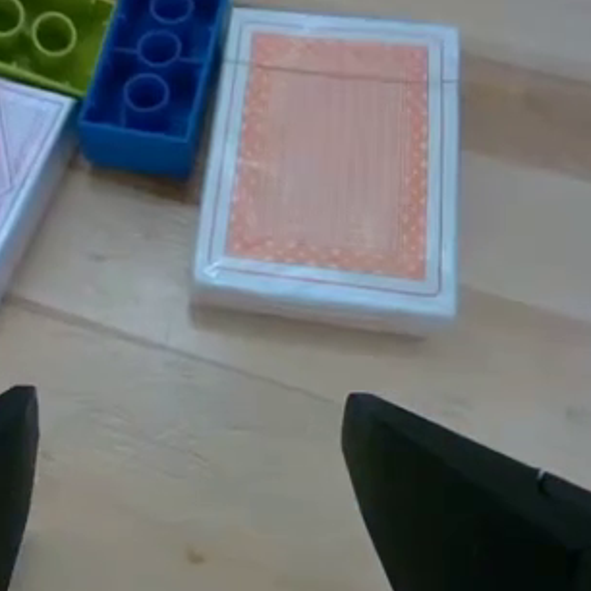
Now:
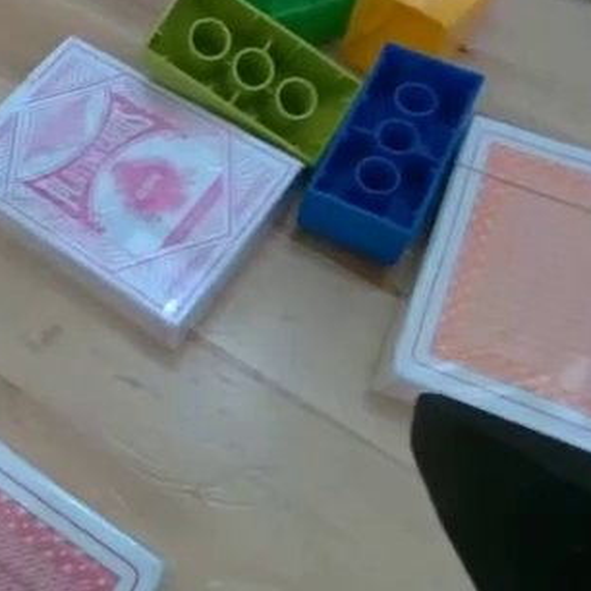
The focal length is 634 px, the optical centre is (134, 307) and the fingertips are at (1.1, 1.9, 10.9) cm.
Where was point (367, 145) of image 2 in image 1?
[133, 65]
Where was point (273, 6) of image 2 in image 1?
out of view
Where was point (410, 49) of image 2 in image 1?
out of view
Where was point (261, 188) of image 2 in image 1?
[36, 134]
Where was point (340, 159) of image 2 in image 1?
[108, 85]
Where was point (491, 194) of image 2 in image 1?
[259, 82]
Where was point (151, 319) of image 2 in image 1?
out of view
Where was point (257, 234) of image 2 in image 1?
[43, 181]
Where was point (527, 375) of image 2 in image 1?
[319, 252]
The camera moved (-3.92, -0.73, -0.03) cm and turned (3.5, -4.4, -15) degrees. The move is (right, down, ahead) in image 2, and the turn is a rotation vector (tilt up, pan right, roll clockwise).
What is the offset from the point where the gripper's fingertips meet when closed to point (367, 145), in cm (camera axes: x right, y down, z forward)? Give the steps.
Match in image 1: (133, 65)
Lens distortion: small
With the camera's turn undone = (133, 65) rotated by (-3.5, 4.4, 15) degrees = (238, 121)
Parallax in x = 238 - 367 = -129 px
Pixels from centre = 238 - 134 = 104 px
Depth = (focal length * move right - pixels from centre * move ahead) / parallax = (634 * (-3.92) - 104 * (-0.03)) / (-129) = (-2485.28 - (-3.12)) / (-129) = -2482.16 / (-129) = 19.2 cm
Right of the camera = (x - centre x) * depth / focal length = (367 - 134) * 19.2 / 634 = 7.1 cm
Down from the camera = (y - centre y) * depth / focal length = (145 - 307) * 19.2 / 634 = -4.9 cm
From the fingertips = (right, down, depth) - fingertips = (7.1, -4.9, 19.2) - (1.1, 1.9, 10.9) = (6.0, -6.8, 8.3) cm
Between the fingers? no
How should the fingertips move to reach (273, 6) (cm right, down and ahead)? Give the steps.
Match in image 1: out of view, so can't triangulate
Estimated depth ≈ 21.0 cm
Right of the camera = (x - centre x) * depth / focal length = (273 - 134) * 21.0 / 634 = 4.6 cm
Down from the camera = (y - centre y) * depth / focal length = (6 - 307) * 21.0 / 634 = -10.0 cm
From the fingertips = (right, down, depth) - fingertips = (4.6, -10.0, 21.0) - (1.1, 1.9, 10.9) = (3.5, -11.9, 10.1) cm
Between the fingers? no
